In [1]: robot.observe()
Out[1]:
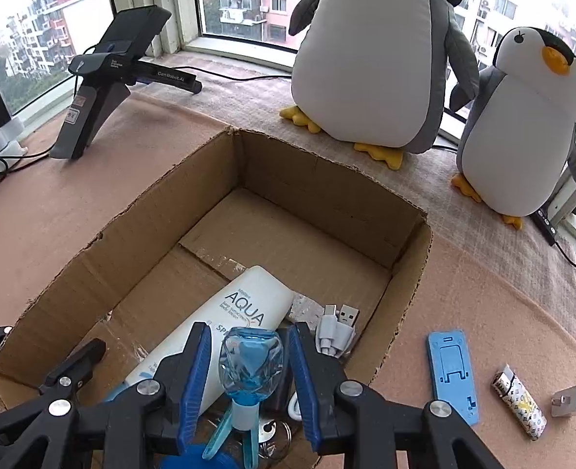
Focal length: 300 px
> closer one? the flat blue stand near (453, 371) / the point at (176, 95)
flat blue stand near (453, 371)
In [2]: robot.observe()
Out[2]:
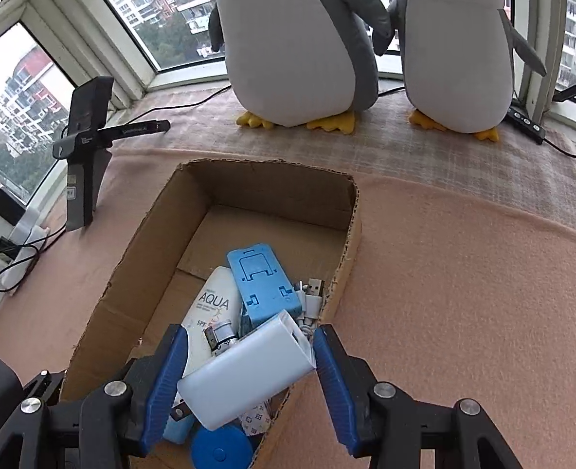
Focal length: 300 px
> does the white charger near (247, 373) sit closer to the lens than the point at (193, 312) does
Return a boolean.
True
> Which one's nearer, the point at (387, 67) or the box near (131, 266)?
box near (131, 266)
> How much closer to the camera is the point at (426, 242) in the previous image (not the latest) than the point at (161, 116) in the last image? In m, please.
0.293
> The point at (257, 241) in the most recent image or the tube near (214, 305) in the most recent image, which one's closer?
tube near (214, 305) in the most recent image
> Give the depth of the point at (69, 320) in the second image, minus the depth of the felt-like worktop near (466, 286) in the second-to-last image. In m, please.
0.059
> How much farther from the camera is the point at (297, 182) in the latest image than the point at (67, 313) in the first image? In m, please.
0.077
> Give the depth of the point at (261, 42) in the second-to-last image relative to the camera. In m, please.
0.443
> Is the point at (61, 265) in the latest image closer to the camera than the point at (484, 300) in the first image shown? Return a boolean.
False
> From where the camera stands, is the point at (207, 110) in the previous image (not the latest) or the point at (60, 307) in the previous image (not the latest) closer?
point at (60, 307) in the previous image (not the latest)
